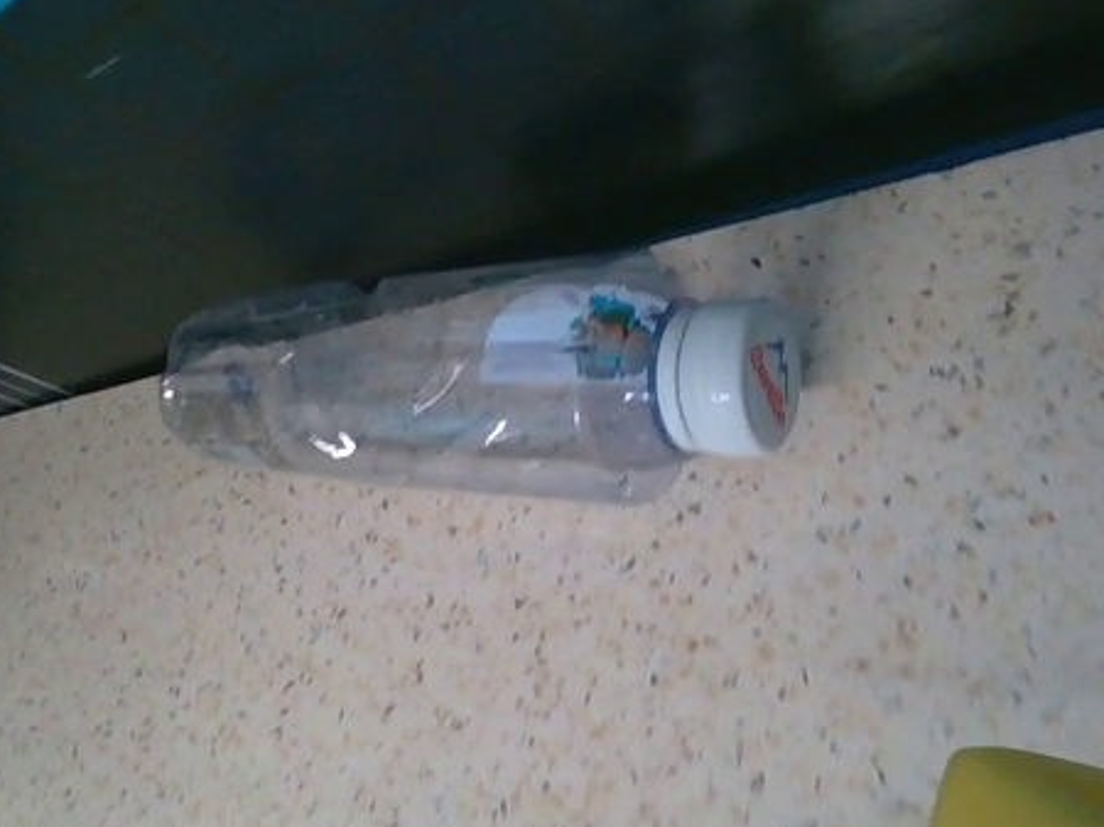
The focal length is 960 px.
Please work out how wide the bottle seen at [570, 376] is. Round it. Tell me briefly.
Best guess: 5 cm.
